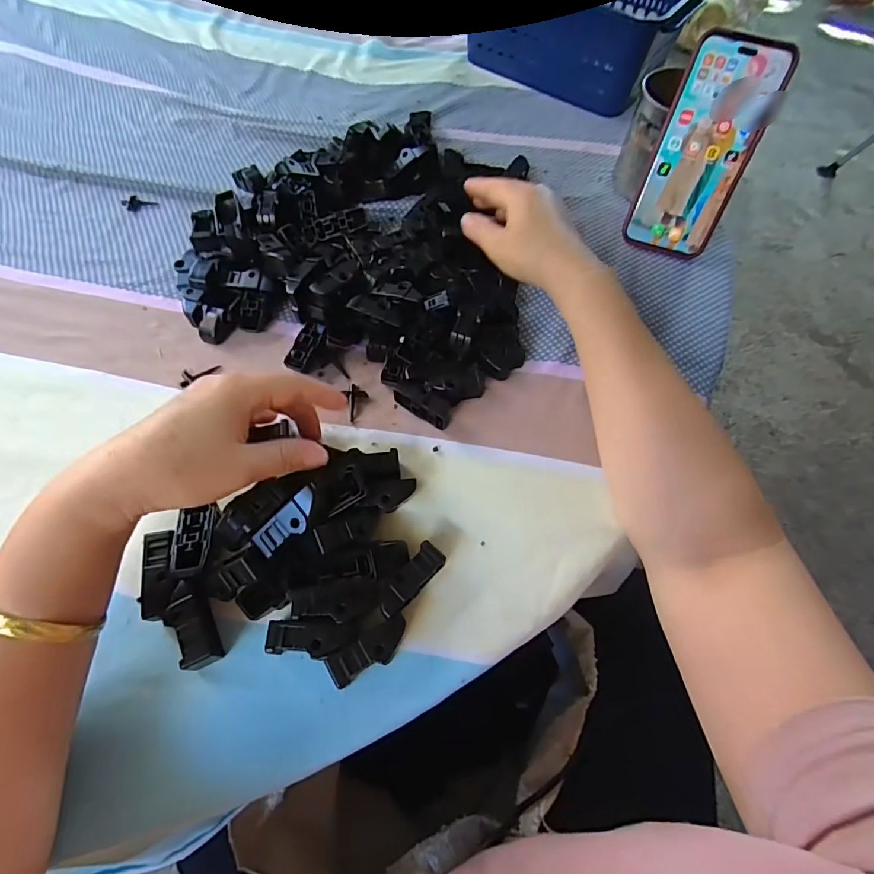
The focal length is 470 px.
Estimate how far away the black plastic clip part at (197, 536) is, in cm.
28.3
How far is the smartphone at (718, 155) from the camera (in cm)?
40.2
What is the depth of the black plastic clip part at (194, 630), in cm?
27.2
